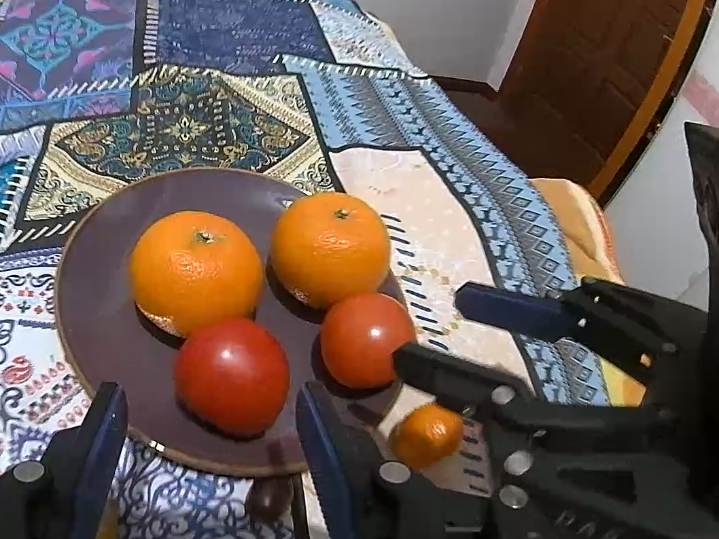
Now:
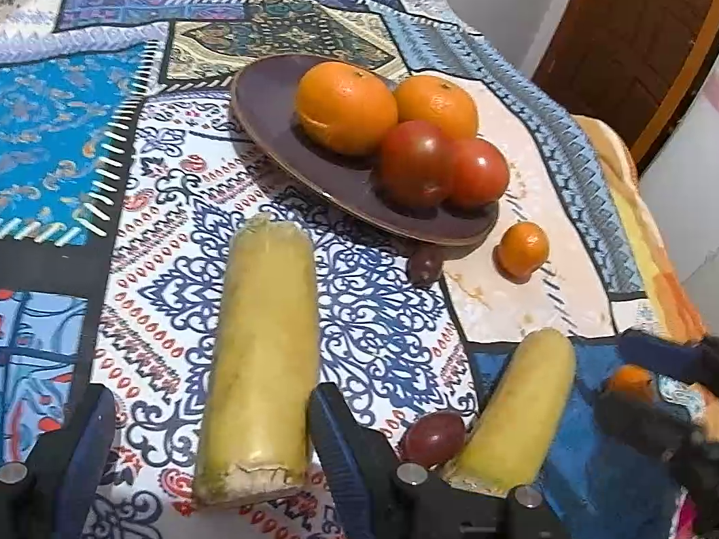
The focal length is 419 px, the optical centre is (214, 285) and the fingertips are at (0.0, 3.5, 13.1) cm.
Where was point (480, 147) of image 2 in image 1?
[377, 308]
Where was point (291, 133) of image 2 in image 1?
[132, 307]
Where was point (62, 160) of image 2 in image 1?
out of view
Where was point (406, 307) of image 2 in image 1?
out of view
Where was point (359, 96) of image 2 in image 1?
[200, 270]
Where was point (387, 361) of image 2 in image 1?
out of view
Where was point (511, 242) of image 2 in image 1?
[410, 434]
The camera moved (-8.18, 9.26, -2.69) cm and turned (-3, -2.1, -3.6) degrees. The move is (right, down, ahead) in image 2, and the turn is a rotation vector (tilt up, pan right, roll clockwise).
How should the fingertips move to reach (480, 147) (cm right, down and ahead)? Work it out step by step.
Same point in image 1: (377, 308)
Lens distortion: too large to triangulate
Depth by eye ≈ 20.6 cm
Right of the camera ≈ 16.2 cm
Down from the camera ≈ -8.4 cm
Offset = (right, down, depth) - fingertips = (16.2, -8.4, 20.6) - (0.0, 3.5, 13.1) = (16.2, -11.9, 7.5) cm
Between the fingers? no
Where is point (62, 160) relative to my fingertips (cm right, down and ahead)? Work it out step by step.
Same point in image 1: out of view, so can't triangulate
Depth by eye ≈ 21.9 cm
Right of the camera ≈ -8.6 cm
Down from the camera ≈ -7.1 cm
Offset = (right, down, depth) - fingertips = (-8.6, -7.1, 21.9) - (0.0, 3.5, 13.1) = (-8.6, -10.6, 8.8) cm
Between the fingers? no
